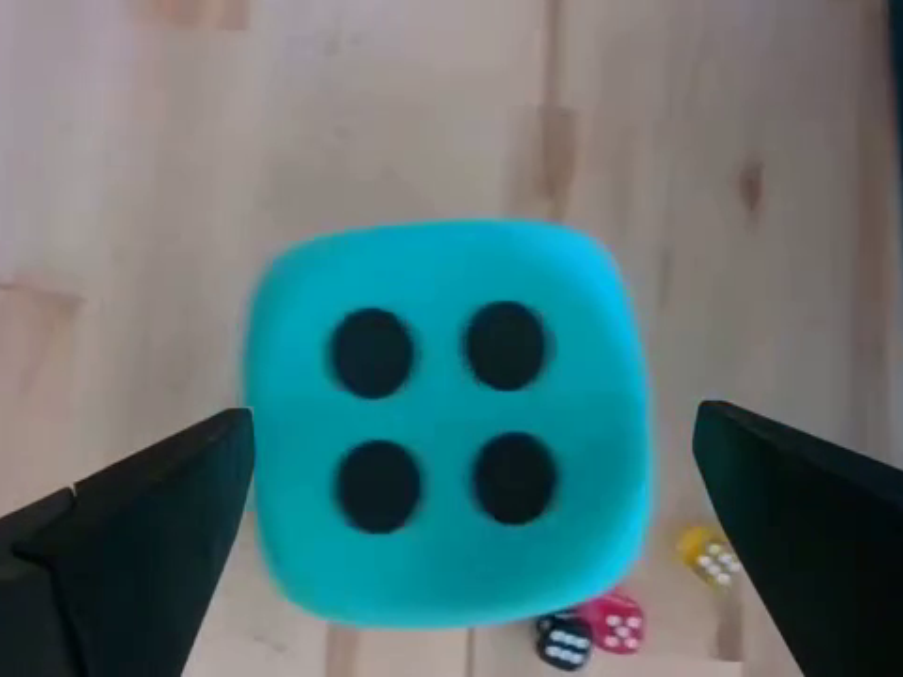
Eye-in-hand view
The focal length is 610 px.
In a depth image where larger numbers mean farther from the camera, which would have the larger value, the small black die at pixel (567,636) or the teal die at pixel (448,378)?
the small black die

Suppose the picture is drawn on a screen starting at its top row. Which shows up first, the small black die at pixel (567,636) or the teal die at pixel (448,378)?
the teal die

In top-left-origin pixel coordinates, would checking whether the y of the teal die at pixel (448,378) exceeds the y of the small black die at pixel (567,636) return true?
no

